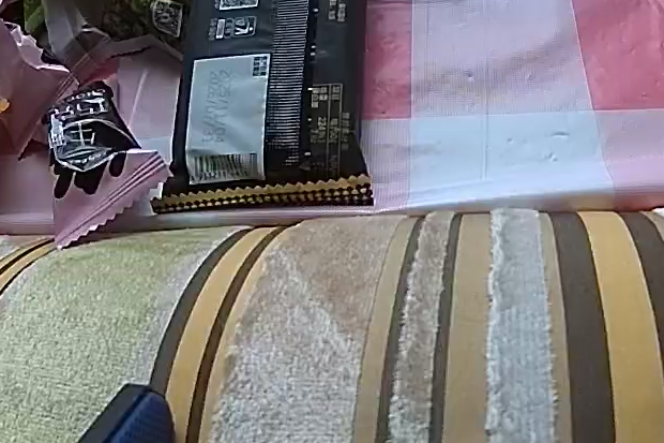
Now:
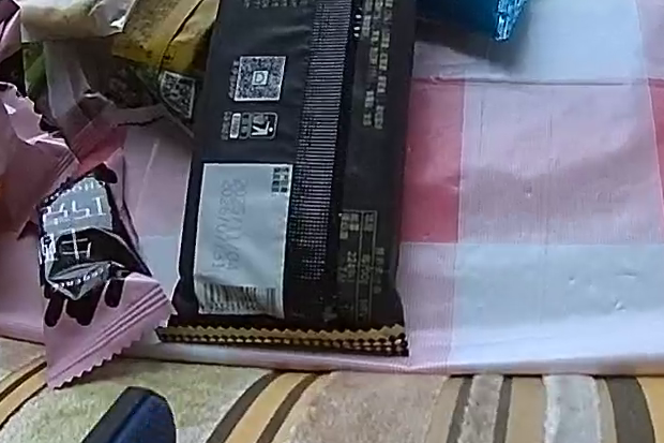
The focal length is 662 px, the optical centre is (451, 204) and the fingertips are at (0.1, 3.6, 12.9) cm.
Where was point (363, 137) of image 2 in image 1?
[329, 29]
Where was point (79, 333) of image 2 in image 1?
[85, 201]
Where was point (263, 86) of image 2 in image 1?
out of view
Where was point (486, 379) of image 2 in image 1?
[440, 212]
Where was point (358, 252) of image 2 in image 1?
[327, 117]
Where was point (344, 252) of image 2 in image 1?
[315, 118]
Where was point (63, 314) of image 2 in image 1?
[71, 186]
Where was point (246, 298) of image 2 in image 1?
[231, 165]
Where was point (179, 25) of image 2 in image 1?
out of view
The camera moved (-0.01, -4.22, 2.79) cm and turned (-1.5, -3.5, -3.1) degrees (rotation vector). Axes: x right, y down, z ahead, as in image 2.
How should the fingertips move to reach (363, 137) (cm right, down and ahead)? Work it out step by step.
Match in image 1: (329, 29)
Lens distortion: small
With the camera's turn undone = (329, 29) rotated by (1.5, 3.5, 3.1) degrees = (380, 7)
Disparity in y = 7 − 137 = -130 px
Pixels from centre = 7 − 204 = -197 px
Depth = (focal length × move down − pixels from centre × move ahead) ÷ disparity = (662 × (-4.22) − (-197) × 2.79) ÷ (-130) = (-2793.64 − (-549.63)) ÷ (-130) = -2244.01 ÷ (-130) = 17.3 cm
Right of the camera = (x − centre x) × depth ÷ focal length = (363 − 451) × 17.3 ÷ 662 = -2.3 cm
Down from the camera = (y − centre y) × depth ÷ focal length = (137 − 204) × 17.3 ÷ 662 = -1.8 cm
Offset = (right, down, depth) − fingertips = (-2.3, -1.8, 17.3) − (0.1, 3.6, 12.9) = (-2.4, -5.4, 4.4) cm
Between the fingers? no
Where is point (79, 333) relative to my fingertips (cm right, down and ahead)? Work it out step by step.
Match in image 1: (85, 201)
Lens distortion: too large to triangulate
Depth ≈ 14.2 cm
Right of the camera ≈ -9.2 cm
Down from the camera ≈ 3.2 cm
Offset = (right, down, depth) − fingertips = (-9.2, 3.2, 14.2) − (0.1, 3.6, 12.9) = (-9.3, -0.4, 1.3) cm
Between the fingers? no
